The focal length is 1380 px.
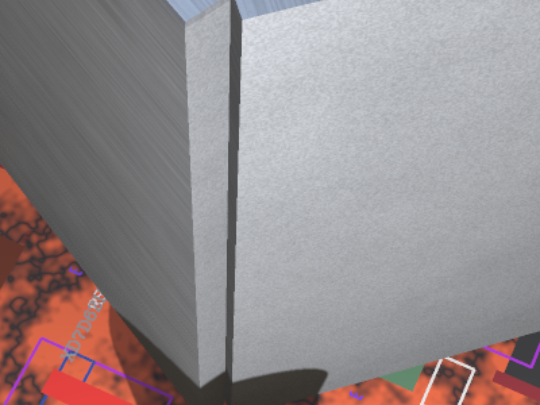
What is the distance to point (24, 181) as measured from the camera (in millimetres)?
666

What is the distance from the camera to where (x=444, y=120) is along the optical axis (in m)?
0.424

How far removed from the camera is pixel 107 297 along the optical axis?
0.662 m

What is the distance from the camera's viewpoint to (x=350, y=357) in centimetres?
61.5

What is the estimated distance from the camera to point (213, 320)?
53.5 centimetres

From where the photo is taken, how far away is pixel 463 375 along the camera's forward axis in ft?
2.164

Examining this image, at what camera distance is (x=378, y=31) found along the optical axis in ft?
1.192
